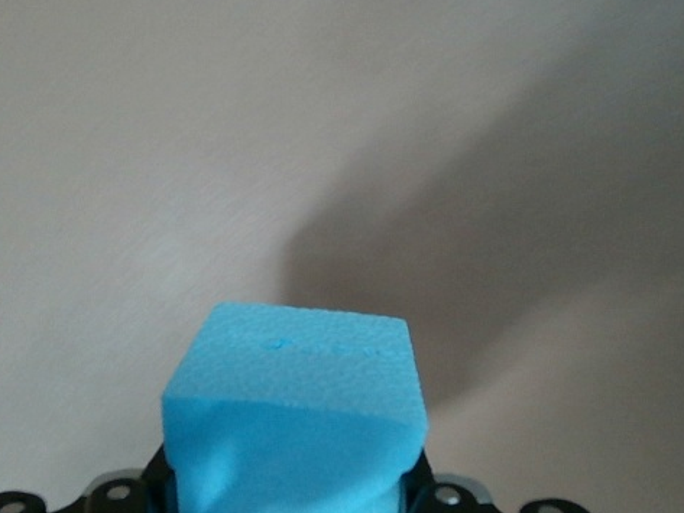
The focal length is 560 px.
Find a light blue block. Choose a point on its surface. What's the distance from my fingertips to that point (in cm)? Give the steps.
Where the fingertips would meet: pixel (296, 462), depth: about 16.4 cm
Light blue block: pixel (295, 414), depth: about 11.5 cm
Ahead = object depth - fingertip depth = 11.5 - 16.4 = -4.9 cm
Right of the fingertips: about 0.3 cm
Down from the fingertips: about -2.9 cm
Distance = sqrt(ahead^2 + right^2 + down^2) = sqrt((-4.9)^2 + 0.3^2 + (-2.9)^2) = 5.7 cm
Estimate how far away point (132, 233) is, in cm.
21.1
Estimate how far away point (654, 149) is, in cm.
18.6
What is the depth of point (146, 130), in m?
0.201
